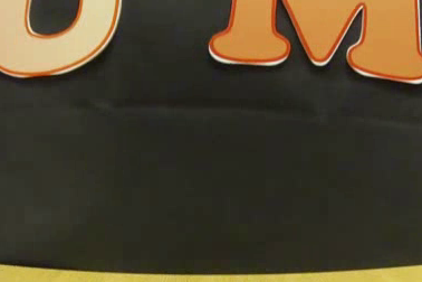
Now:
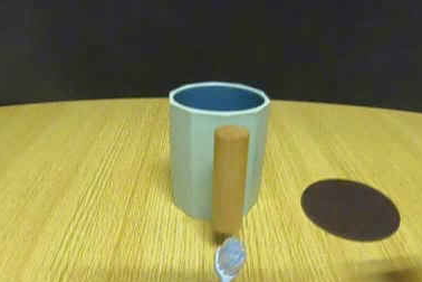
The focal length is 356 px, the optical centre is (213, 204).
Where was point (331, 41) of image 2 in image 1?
[330, 219]
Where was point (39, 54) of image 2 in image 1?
[85, 227]
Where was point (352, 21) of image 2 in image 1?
[348, 200]
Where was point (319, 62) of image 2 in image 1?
[321, 236]
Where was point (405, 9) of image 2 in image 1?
[393, 181]
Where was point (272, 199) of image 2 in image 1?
out of view
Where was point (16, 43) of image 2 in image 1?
[64, 215]
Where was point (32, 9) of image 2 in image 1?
[79, 189]
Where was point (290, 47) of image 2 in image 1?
[297, 227]
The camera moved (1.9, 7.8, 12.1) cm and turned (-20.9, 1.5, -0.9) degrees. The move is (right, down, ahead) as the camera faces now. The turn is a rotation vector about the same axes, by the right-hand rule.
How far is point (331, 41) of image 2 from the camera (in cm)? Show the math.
Match in image 1: (330, 219)
Lens distortion: too large to triangulate
Depth by eye ≈ 42.0 cm
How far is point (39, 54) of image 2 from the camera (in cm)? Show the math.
Match in image 1: (85, 227)
Lens distortion: too large to triangulate
Depth by eye ≈ 42.6 cm
